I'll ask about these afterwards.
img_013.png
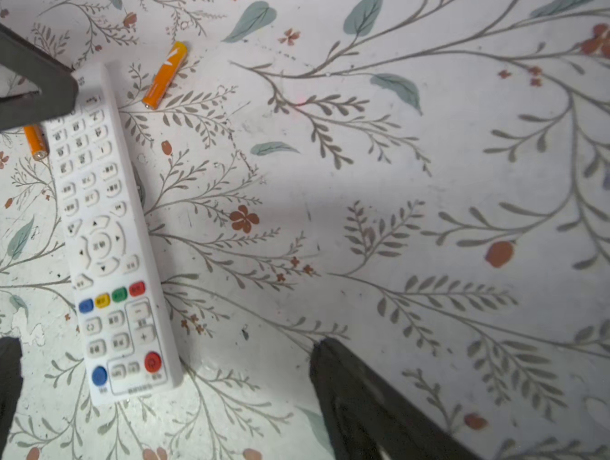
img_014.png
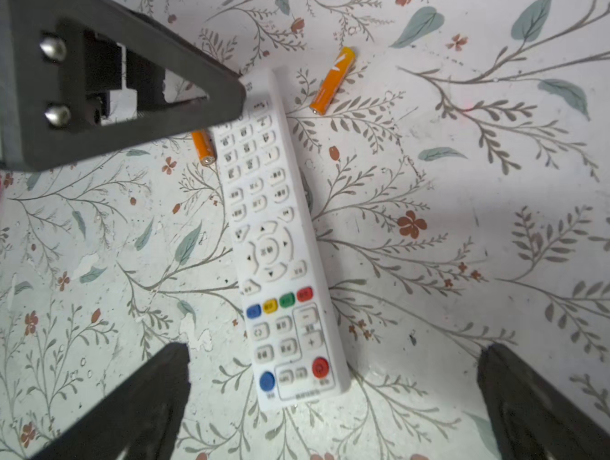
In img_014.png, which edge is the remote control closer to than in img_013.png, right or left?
right
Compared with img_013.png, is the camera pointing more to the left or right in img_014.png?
left
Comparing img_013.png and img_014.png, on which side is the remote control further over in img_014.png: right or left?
right
